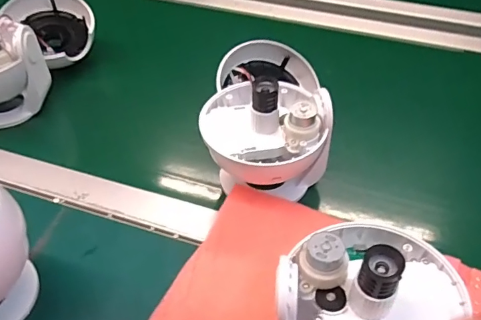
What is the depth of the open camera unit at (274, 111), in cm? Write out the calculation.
Opposite edges: (271, 40), (271, 195)
True size: about 16.3 cm
Size in pixels = 195 - 40 = 155 px
Focal length: about 450 px
Depth = focal length * true size / size in pixels = 450 * 16.3 / 155 = 47.3 cm
